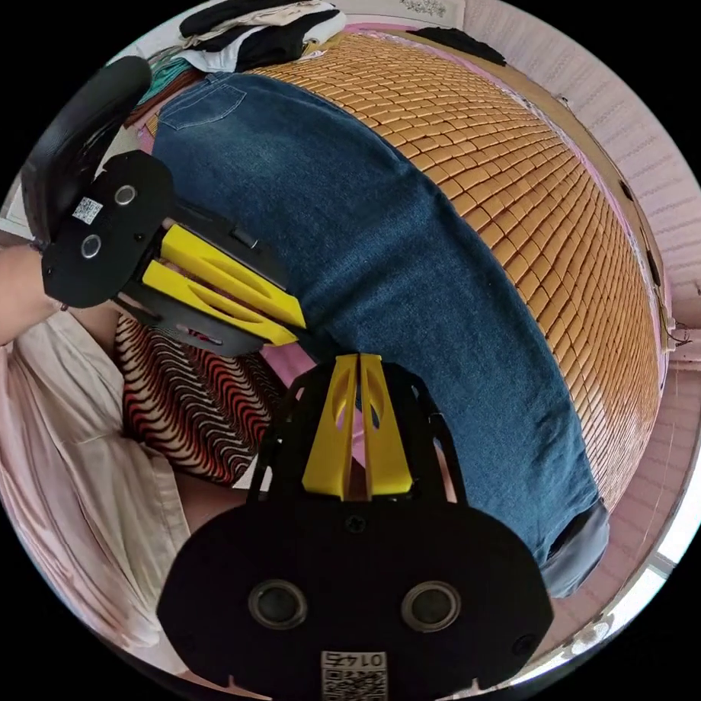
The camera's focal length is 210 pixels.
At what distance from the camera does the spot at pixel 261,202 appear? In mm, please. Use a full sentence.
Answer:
Along the camera's viewing axis, the spot at pixel 261,202 is 172 mm out.
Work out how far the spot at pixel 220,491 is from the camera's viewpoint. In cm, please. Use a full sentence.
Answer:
Along the camera's viewing axis, the spot at pixel 220,491 is 20.7 cm out.
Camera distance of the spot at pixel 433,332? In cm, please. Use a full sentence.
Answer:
In this image, the depth of the spot at pixel 433,332 is roughly 19.1 cm.
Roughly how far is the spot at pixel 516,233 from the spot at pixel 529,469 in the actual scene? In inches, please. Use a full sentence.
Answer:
The vector from the spot at pixel 516,233 to the spot at pixel 529,469 has a length of 12.7 in.
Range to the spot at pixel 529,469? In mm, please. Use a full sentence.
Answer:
From the lens, the spot at pixel 529,469 is about 199 mm away.
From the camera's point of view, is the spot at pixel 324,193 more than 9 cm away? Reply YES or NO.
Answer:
YES.
